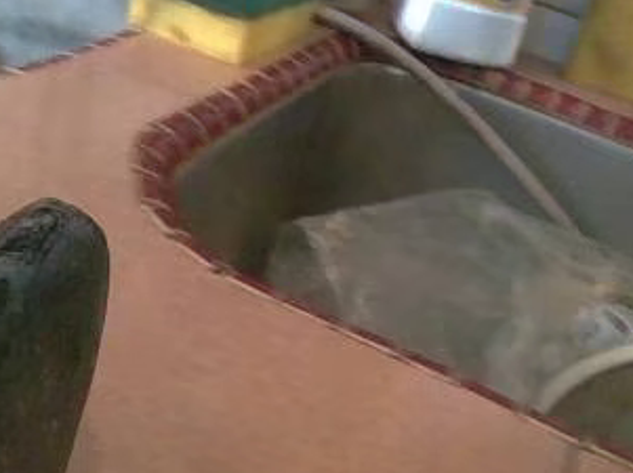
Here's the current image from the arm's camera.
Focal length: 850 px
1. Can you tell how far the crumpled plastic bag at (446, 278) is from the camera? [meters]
0.472 meters
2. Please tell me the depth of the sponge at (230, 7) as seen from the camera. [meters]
0.422 meters
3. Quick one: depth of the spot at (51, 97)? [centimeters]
32.8 centimeters
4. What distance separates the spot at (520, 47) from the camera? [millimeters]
577 millimeters
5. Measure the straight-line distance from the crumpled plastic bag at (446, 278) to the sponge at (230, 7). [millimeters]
187 millimeters
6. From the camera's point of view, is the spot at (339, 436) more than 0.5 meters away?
no
